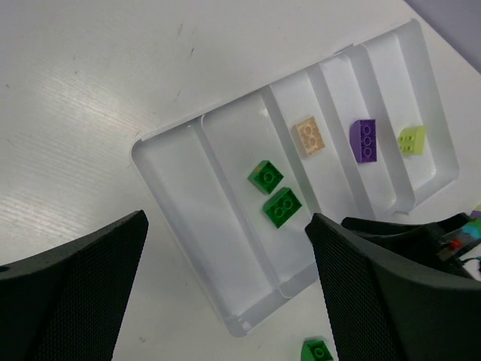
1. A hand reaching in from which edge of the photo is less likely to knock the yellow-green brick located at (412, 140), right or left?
left
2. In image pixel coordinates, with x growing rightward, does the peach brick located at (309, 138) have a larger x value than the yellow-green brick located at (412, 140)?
no
